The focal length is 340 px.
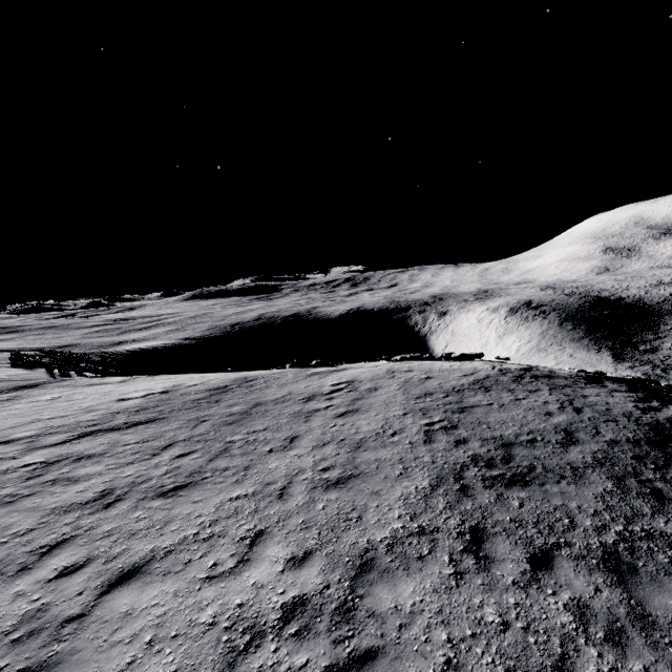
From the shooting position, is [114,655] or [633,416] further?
[633,416]

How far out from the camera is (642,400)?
13.1 m

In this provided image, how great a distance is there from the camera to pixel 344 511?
277 inches

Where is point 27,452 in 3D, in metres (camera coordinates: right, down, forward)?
(-10.45, 3.93, 11.39)

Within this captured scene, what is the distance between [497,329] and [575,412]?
2704 inches

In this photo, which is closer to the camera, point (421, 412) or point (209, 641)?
point (209, 641)

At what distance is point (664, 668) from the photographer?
4078 millimetres

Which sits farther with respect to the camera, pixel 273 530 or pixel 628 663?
pixel 273 530

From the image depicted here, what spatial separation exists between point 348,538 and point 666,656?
14.6 ft

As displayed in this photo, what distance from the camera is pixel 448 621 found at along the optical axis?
4.70 meters

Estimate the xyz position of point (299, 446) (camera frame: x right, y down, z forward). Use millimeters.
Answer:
(-1078, 3297, 10000)

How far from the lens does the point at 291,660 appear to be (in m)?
4.32

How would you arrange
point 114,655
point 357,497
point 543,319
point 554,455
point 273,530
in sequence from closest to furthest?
point 114,655, point 273,530, point 357,497, point 554,455, point 543,319

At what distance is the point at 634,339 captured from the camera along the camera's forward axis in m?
58.0

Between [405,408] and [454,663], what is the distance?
8.18 metres

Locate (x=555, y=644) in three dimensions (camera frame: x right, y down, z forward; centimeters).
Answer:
(286, 400, 436)

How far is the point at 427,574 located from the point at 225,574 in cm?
338

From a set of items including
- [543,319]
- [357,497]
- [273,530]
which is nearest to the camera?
[273,530]

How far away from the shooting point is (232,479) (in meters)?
8.58

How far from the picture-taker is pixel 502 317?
76.9 meters

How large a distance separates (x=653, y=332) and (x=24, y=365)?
3540 inches

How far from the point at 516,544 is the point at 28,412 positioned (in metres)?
20.4

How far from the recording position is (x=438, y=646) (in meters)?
4.39
